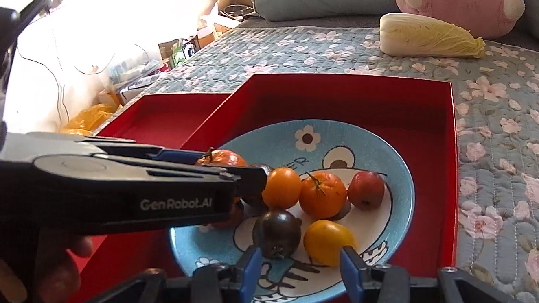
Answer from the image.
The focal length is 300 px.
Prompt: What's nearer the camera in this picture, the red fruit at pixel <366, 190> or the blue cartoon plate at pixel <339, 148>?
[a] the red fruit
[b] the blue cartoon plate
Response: a

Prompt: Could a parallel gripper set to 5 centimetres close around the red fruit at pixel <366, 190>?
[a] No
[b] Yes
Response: b

